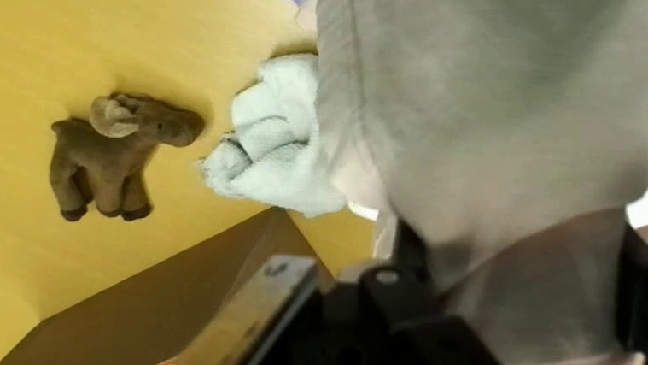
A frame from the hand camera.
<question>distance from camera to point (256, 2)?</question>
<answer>66.5 cm.</answer>
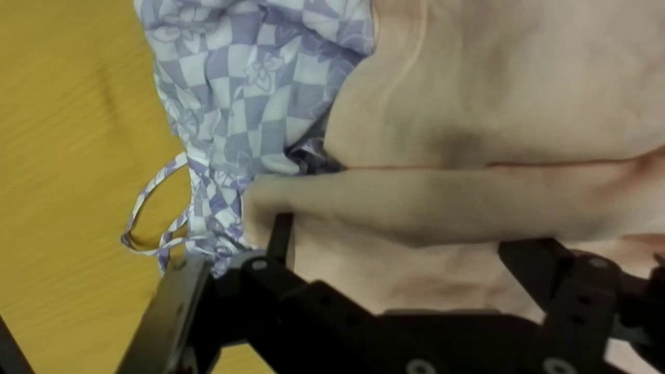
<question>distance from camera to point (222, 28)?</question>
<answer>16.9 cm.</answer>
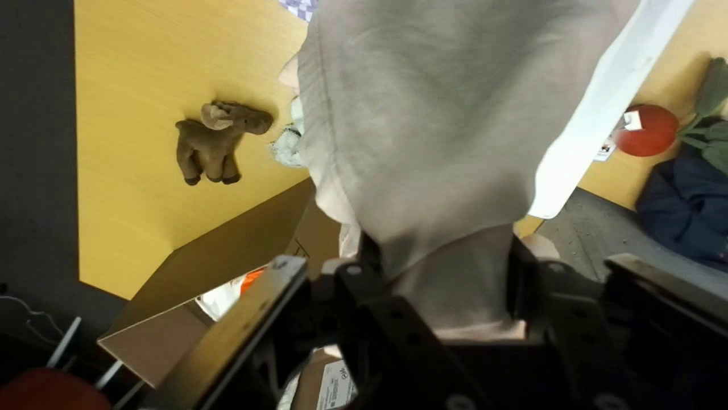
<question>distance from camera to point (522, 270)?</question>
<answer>13.1 cm.</answer>
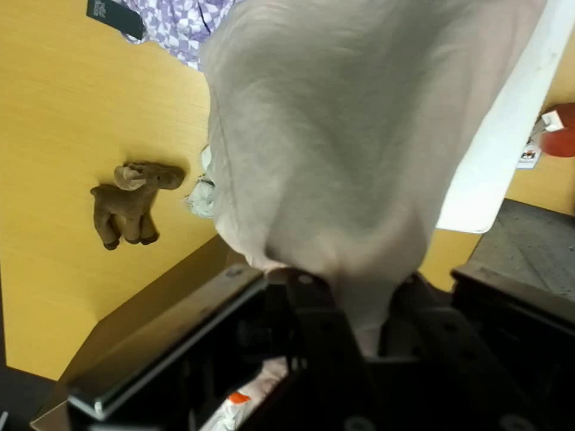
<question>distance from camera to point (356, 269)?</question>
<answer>13.6 cm.</answer>
